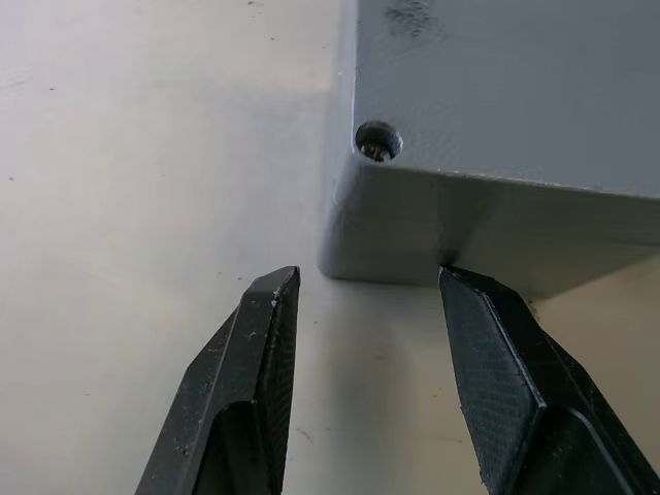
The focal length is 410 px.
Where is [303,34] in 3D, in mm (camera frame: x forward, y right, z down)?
(154, -10, -81)

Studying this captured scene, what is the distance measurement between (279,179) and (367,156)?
0.225 ft

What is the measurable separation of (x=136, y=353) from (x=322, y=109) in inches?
3.75

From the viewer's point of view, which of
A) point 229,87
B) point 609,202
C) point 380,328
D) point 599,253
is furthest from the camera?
point 229,87

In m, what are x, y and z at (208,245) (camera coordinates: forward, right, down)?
(0.115, -0.034, 0.000)

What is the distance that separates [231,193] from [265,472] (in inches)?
3.12

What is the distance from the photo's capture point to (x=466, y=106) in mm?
68

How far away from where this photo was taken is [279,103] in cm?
13.8

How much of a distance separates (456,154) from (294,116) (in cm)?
8.6

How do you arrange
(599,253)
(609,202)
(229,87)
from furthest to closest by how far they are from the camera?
(229,87) → (599,253) → (609,202)

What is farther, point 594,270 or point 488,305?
point 594,270

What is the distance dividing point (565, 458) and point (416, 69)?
0.065 m

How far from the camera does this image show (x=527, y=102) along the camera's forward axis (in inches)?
3.16

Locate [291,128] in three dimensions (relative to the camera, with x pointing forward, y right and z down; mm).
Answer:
(135, -13, -39)

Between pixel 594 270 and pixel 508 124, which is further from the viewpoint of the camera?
pixel 594 270

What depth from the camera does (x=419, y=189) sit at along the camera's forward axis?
66 mm

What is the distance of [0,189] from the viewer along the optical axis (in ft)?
0.379

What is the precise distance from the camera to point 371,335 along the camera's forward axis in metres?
0.108

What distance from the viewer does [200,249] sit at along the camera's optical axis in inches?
4.50

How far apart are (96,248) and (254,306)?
6.5 cm

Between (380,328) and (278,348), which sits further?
(380,328)

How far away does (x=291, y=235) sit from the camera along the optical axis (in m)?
0.119

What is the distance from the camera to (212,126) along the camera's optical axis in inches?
5.16
